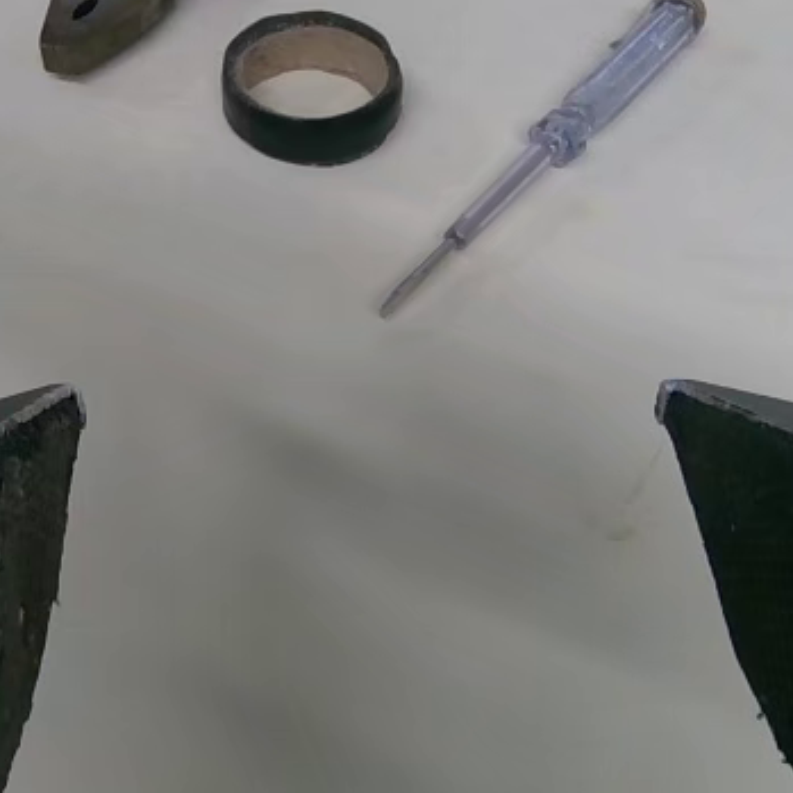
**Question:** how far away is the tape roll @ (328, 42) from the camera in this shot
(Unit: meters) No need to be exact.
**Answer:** 0.22 m

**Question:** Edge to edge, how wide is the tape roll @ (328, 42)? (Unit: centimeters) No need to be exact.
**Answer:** 4 cm

